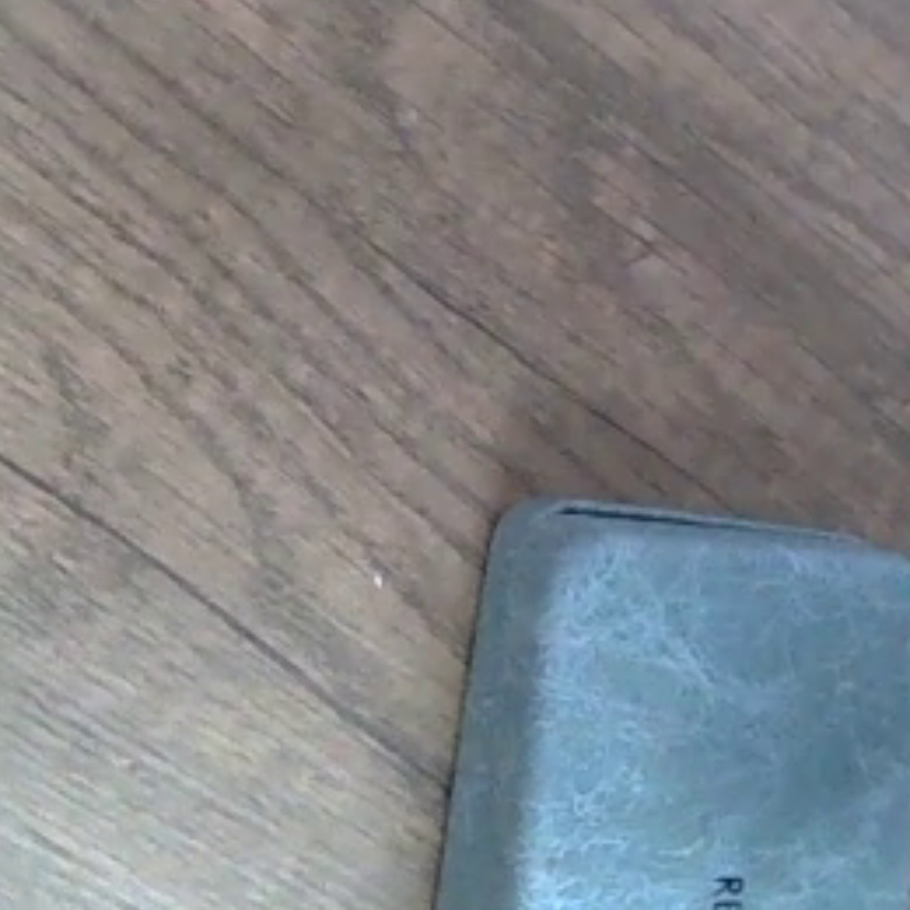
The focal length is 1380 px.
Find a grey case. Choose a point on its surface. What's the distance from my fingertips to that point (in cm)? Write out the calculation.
Where the fingertips would meet: pixel (554, 830), depth ≈ 9.5 cm
Grey case: pixel (677, 869), depth ≈ 19.4 cm
Ahead = object depth − fingertip depth = 19.4 − 9.5 = 9.9 cm
Right of the fingertips ≈ 1.8 cm
Down from the fingertips ≈ 4.2 cm
Distance = √(ahead² + right² + down²) = √(9.9² + 1.8² + 4.2²) = 10.9 cm
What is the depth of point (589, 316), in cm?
22.8
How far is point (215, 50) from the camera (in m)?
0.206
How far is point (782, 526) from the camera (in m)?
0.240
